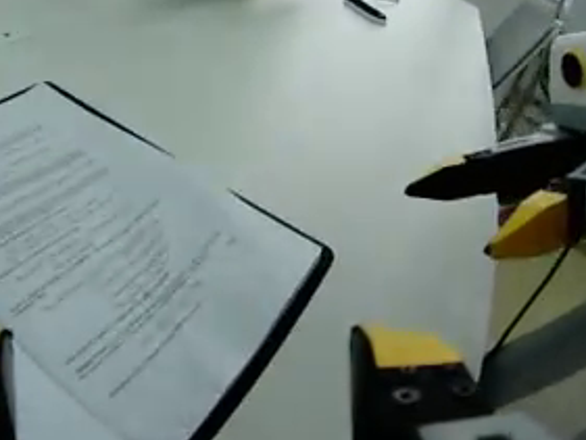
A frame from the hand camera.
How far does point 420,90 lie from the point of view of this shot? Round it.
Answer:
approx. 0.64m
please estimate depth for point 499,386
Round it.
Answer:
approx. 0.29m
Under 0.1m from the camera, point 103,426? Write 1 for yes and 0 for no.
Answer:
0
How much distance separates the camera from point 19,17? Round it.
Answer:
approx. 0.45m
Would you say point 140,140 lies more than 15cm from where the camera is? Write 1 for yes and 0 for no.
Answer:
1
